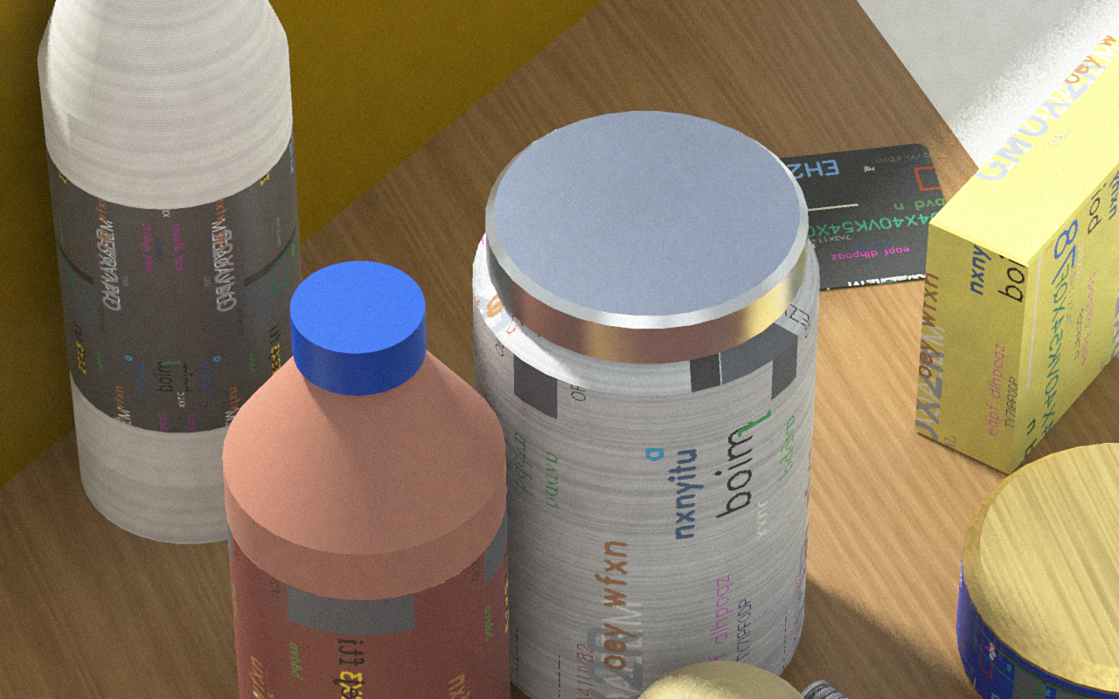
**Guess how far the point at (465, 313) is from the lens. Report lengths in millimetres.**
1263 millimetres

**Guess how far the box at (1026, 276) is from the lens. Report lengths in millimetres.**
1169 millimetres

**Guess how far the bottle at (367, 508) is from the lens. Report lengths in millimetres.**
1052 millimetres

**Guess how far the jar at (649, 400) is from the lens. Report lengths in millimetres.**
1069 millimetres

**Guess how far the point at (663, 598) is from the lens. Report lengths in millimetres.**
1115 millimetres

